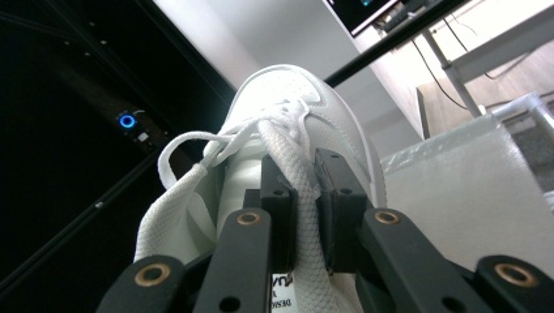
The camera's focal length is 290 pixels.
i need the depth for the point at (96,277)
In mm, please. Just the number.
1043

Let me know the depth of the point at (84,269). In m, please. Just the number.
1.024

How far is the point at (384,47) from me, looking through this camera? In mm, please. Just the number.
874

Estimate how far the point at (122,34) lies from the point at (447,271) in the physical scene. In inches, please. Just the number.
64.1

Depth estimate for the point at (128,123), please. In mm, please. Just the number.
1325

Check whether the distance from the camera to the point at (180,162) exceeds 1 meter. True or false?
True.

